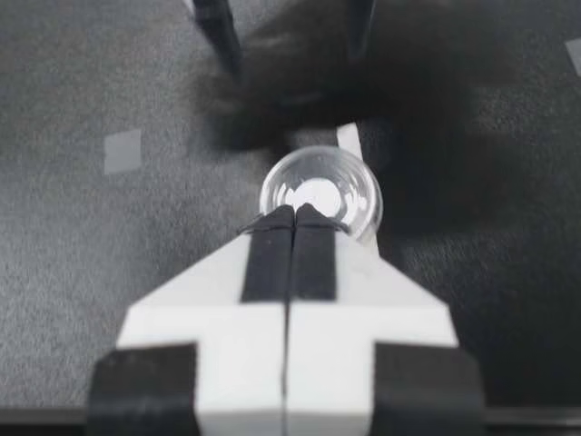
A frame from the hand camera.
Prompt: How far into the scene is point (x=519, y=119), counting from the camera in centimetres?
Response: 24.5 centimeters

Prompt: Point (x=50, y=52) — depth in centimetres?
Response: 31.6 centimeters

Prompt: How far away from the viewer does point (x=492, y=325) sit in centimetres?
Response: 21.8 centimeters

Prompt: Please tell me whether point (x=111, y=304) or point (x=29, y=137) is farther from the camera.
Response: point (x=29, y=137)

